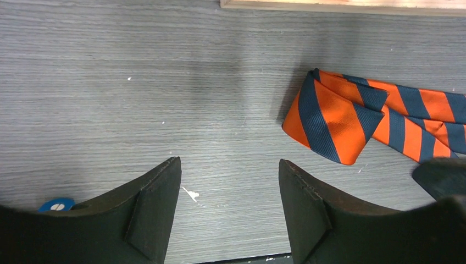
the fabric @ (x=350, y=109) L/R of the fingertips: right
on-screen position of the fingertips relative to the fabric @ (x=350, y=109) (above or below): below
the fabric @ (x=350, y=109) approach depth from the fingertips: 4.4 centimeters
